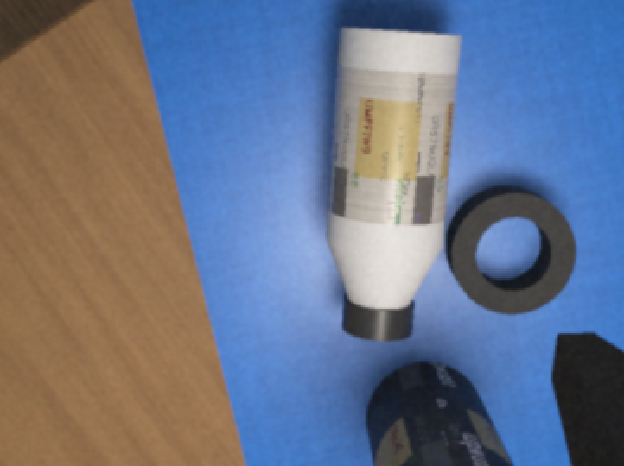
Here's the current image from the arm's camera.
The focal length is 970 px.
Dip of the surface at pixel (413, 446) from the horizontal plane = 90°
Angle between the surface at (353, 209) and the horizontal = 39°
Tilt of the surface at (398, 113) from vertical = 88°
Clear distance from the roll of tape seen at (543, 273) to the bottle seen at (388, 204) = 0.6 cm
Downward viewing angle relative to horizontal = 77°
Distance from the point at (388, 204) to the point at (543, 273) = 8.5 cm
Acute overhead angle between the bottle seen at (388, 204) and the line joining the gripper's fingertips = 85°
